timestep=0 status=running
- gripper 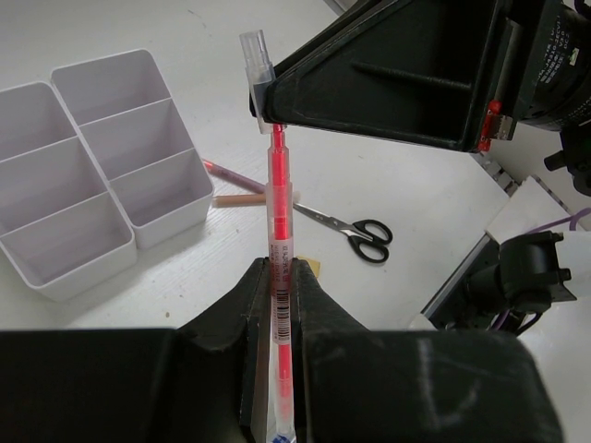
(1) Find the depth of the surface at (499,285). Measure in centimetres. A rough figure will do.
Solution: 47 cm
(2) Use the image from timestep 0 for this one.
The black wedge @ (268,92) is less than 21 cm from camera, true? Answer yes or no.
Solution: yes
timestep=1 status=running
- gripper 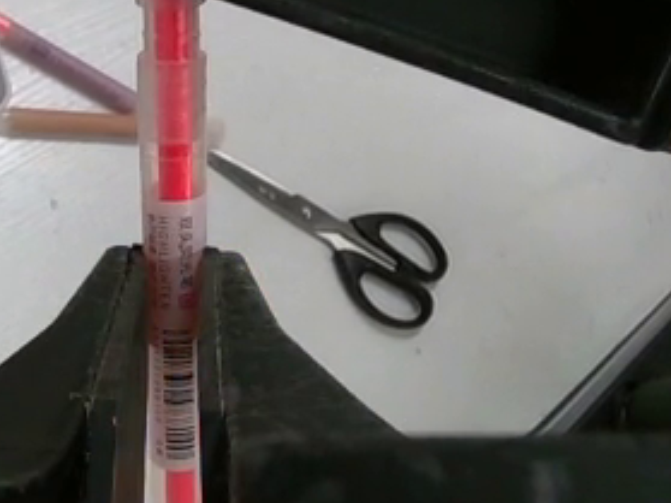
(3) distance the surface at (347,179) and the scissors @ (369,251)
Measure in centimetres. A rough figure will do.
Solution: 4 cm
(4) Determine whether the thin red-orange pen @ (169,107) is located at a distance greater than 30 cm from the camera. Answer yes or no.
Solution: no
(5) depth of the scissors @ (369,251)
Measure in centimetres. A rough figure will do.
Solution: 52 cm
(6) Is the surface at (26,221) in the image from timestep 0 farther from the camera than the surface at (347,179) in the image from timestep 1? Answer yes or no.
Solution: no
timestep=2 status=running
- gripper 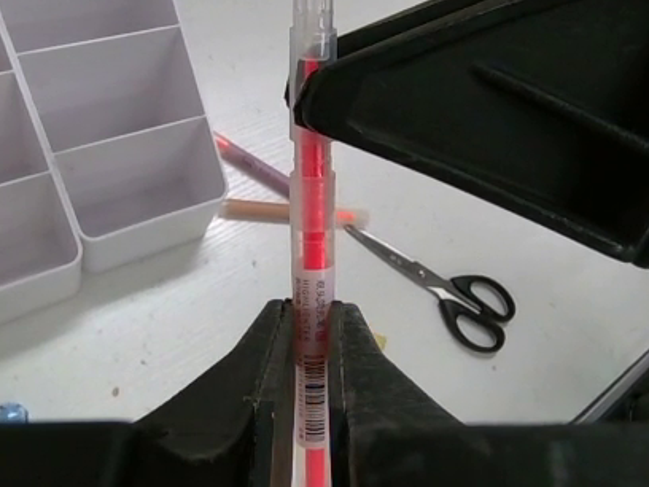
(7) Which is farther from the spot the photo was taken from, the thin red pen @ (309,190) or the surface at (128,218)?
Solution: the surface at (128,218)
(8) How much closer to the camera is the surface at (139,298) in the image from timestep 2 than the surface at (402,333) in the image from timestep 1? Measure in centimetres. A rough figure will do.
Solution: 10 cm
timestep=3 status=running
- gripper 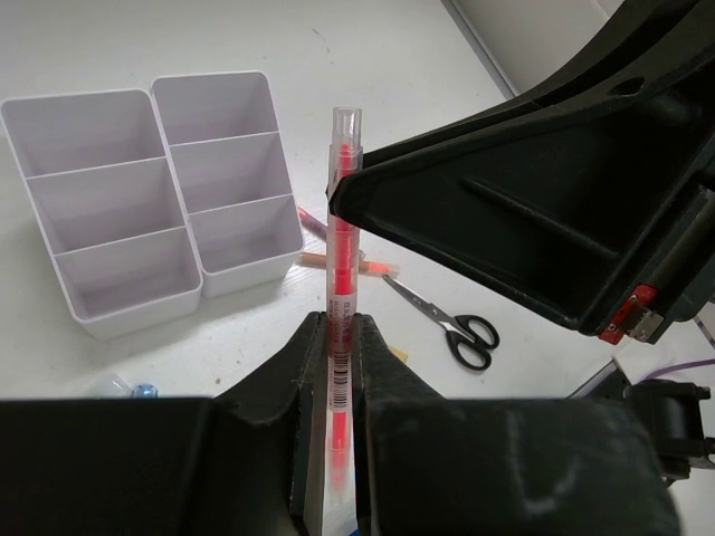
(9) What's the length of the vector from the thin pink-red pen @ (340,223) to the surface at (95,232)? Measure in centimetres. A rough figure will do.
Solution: 34 cm
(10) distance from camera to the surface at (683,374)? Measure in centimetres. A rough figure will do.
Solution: 61 cm
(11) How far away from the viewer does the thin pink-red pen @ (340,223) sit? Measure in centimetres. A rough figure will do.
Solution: 13 cm
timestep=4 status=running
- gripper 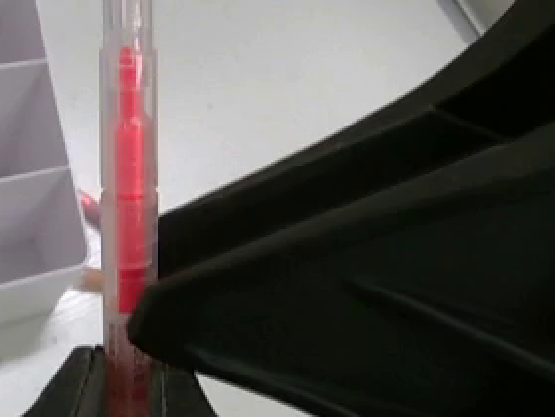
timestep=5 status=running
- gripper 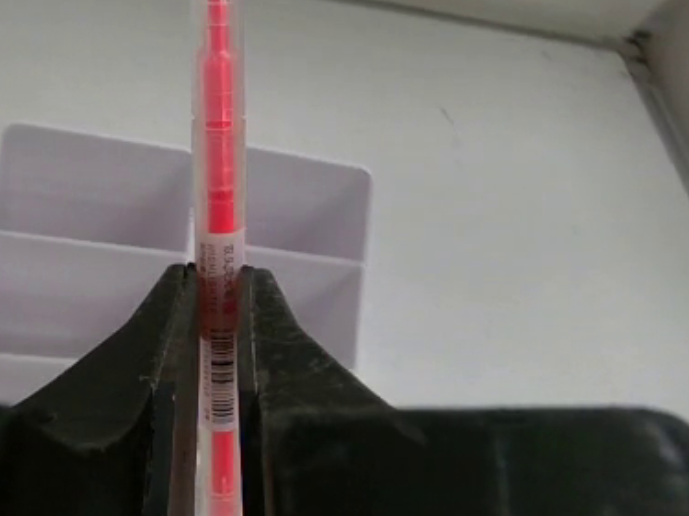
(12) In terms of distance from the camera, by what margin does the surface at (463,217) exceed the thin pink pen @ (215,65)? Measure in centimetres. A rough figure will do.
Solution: 48 cm
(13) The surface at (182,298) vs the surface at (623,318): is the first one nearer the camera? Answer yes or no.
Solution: yes
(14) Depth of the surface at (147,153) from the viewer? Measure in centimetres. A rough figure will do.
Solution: 34 cm
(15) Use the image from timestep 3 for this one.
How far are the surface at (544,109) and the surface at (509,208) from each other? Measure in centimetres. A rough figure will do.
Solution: 3 cm
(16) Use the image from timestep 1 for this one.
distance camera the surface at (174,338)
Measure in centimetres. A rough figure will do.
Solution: 14 cm
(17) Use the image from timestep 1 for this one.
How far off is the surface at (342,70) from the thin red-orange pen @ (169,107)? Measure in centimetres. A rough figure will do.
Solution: 43 cm
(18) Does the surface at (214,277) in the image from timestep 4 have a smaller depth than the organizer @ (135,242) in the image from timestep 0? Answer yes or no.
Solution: yes
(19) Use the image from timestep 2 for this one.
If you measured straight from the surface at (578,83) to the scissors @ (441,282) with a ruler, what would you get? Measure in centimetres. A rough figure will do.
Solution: 38 cm
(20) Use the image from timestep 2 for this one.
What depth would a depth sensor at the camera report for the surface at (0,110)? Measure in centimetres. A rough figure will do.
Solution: 35 cm
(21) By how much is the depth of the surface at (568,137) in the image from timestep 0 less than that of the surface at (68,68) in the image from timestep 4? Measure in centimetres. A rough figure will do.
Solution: 32 cm
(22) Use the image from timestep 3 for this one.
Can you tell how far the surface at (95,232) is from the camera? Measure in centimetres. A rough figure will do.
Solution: 38 cm
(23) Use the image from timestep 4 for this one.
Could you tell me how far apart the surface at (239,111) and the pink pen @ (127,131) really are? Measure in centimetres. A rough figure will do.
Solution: 46 cm
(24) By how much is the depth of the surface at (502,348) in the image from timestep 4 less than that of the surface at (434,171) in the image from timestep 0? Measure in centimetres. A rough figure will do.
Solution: 48 cm
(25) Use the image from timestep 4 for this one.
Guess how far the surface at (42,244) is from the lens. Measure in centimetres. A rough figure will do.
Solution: 44 cm
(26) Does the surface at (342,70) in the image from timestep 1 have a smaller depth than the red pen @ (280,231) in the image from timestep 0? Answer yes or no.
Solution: no
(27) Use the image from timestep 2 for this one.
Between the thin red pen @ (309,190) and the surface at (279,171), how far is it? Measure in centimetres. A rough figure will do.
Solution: 36 cm
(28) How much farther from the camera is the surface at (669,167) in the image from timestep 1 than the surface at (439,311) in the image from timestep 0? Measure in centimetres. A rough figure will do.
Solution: 17 cm
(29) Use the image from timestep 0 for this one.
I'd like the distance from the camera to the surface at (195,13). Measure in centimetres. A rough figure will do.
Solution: 57 cm
